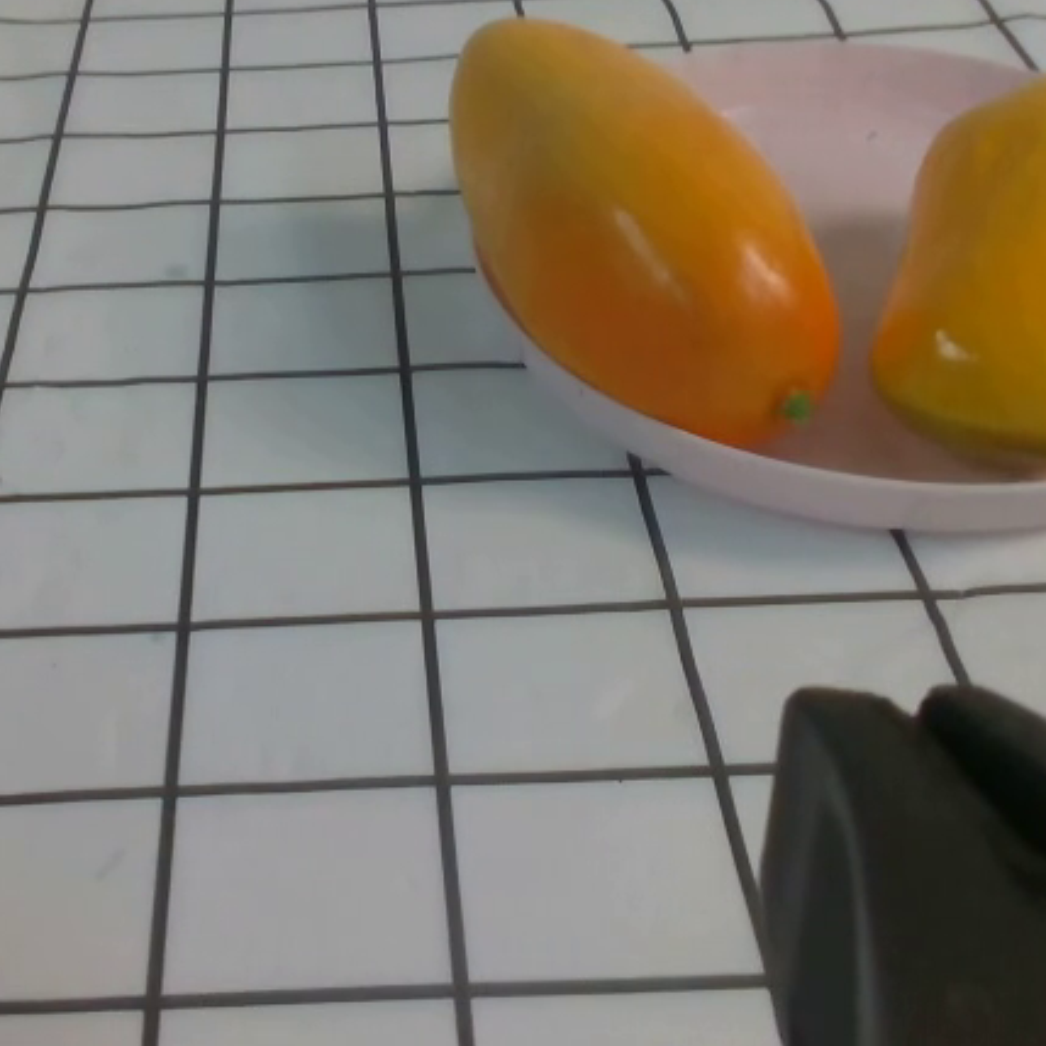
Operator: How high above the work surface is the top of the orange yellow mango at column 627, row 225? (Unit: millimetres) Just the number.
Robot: 61
